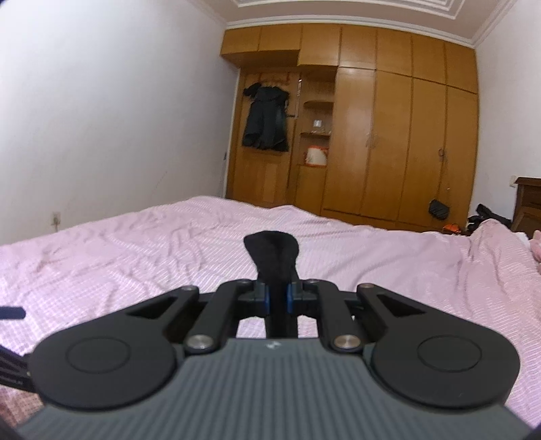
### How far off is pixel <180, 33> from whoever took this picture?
Roughly 209.8 centimeters from the viewpoint.

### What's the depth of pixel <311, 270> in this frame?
I'd estimate 66.6 centimeters.

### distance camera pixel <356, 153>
It's about 248.7 centimeters away.

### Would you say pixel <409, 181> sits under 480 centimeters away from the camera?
Yes.

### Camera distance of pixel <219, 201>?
It's 137.2 centimeters away.

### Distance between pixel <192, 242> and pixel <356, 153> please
I get 216.1 centimeters.

